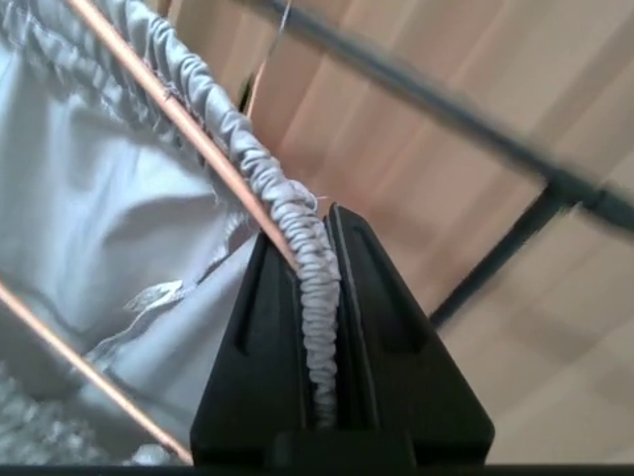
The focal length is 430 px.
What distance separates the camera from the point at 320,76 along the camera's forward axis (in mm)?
704

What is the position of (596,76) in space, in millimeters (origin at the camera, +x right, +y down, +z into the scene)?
(371, -217, 602)

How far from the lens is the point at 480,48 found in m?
0.618

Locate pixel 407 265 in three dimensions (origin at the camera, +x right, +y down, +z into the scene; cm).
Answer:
(17.0, 5.3, 84.5)

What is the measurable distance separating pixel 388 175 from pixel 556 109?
0.261 m

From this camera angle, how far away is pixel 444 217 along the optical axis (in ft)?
2.529

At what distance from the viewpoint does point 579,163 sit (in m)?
0.671

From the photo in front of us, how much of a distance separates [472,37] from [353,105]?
0.644ft

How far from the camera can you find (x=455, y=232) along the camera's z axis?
0.780 meters

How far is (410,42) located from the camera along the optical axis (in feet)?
2.108

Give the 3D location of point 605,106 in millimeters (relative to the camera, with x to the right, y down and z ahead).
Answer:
(393, -180, 617)

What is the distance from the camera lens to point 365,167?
76.3 cm

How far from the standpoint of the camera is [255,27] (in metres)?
0.683

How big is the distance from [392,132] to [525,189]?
0.747 ft

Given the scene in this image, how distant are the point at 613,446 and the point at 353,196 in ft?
2.472

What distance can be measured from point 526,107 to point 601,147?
0.121m

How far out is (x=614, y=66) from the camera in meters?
0.592

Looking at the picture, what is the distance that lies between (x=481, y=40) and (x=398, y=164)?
22.0 cm
